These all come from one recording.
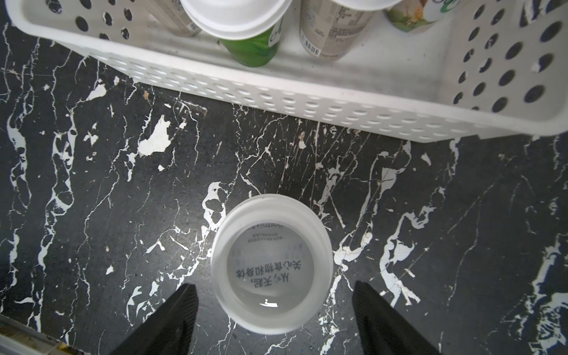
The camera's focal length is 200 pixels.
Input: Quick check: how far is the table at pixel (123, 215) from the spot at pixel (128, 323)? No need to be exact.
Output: 102 mm
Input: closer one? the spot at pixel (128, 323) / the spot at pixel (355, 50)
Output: the spot at pixel (355, 50)
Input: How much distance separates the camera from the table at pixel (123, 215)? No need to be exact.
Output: 197 mm
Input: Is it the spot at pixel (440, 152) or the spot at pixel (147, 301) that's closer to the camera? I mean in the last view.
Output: the spot at pixel (440, 152)
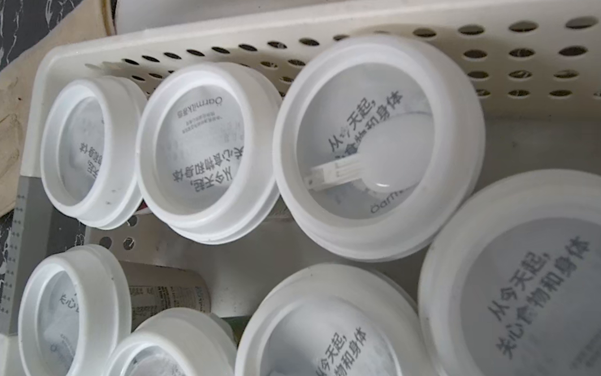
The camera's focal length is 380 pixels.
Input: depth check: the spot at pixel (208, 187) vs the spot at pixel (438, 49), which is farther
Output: the spot at pixel (208, 187)
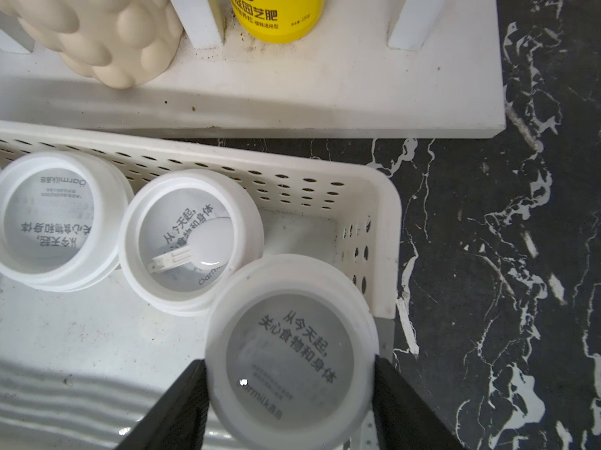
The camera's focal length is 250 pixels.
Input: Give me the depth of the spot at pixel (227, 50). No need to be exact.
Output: 203 mm
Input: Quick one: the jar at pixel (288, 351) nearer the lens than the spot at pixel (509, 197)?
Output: yes
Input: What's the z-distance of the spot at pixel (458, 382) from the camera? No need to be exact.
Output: 191 mm
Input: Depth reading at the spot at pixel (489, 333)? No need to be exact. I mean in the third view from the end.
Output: 172 mm
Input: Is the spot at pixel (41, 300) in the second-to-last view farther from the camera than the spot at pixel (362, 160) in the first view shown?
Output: yes
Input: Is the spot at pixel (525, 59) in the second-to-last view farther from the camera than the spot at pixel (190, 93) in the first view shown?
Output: no
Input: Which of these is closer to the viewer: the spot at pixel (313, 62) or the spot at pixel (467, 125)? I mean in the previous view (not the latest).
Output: the spot at pixel (467, 125)
